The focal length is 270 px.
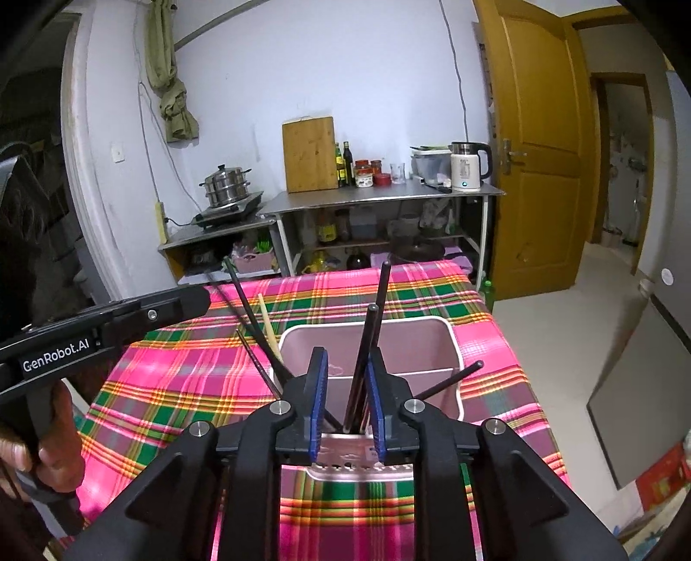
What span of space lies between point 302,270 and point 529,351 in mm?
1357

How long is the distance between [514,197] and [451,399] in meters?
1.394

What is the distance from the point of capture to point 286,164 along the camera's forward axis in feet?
4.766

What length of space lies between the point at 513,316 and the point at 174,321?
1.672 m

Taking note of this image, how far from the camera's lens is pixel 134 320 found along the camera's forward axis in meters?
0.092

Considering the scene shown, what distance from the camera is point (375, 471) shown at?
0.713 feet

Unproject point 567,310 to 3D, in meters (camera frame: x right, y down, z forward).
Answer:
(1.482, 0.132, 1.297)

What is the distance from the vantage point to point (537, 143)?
38.44 inches

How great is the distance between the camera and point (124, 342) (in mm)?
81

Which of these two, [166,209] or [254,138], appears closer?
[166,209]

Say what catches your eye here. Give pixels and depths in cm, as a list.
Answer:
- wooden cutting board [310, 154]: 139.6 cm
- yellow wooden door [540, 141]: 97.0 cm
- white kettle [465, 172]: 104.1 cm
- steel counter [380, 196]: 116.7 cm

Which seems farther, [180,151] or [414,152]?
[180,151]

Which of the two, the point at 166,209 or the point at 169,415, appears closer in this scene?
the point at 169,415

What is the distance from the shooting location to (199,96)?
1.195 meters

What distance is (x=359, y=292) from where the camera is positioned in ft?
1.766

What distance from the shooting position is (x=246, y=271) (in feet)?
4.341

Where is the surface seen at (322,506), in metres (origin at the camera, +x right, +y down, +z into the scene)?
(-0.022, 0.221, 0.204)

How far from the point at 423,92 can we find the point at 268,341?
5.440 ft
